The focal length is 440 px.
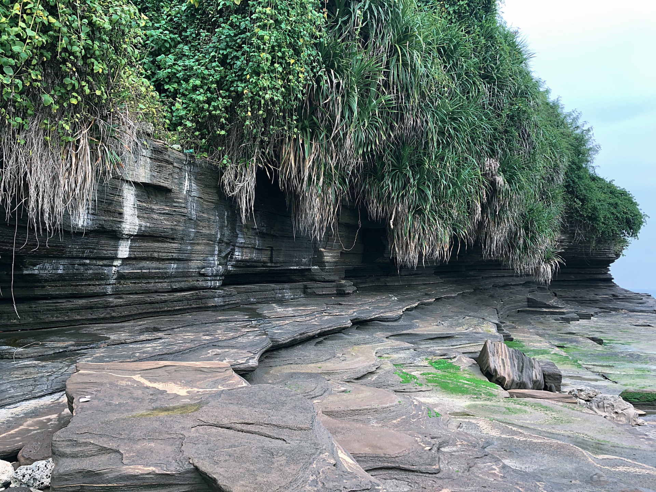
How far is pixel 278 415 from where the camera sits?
2695 mm

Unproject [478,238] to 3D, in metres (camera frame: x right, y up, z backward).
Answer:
(3.78, 0.19, -11.09)

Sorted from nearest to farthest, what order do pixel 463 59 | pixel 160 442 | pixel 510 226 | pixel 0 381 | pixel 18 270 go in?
pixel 160 442 → pixel 0 381 → pixel 18 270 → pixel 463 59 → pixel 510 226

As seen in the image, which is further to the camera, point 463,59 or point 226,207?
point 463,59

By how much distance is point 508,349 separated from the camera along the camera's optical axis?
21.4 ft

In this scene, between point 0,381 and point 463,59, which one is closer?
point 0,381

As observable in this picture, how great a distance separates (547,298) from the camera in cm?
1514

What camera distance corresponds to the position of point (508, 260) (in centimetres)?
1168

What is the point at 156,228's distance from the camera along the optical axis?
16.9 feet

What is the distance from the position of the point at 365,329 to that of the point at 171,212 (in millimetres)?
3851

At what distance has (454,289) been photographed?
1215 cm

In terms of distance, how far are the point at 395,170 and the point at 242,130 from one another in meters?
2.92

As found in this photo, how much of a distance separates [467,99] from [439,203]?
9.48 feet

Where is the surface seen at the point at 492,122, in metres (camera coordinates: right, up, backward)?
(3.84, 2.87, -10.27)

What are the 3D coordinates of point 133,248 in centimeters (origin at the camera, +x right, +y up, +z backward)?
(-221, -3, -501)

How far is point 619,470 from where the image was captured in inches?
127

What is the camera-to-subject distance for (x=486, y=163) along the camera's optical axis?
392 inches

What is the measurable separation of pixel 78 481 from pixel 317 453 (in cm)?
115

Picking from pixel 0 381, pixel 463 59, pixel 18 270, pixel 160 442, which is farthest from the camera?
pixel 463 59

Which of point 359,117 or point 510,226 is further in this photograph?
point 510,226

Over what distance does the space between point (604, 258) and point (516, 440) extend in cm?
1549

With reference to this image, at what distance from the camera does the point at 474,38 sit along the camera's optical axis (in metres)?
10.0

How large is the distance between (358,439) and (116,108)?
383cm
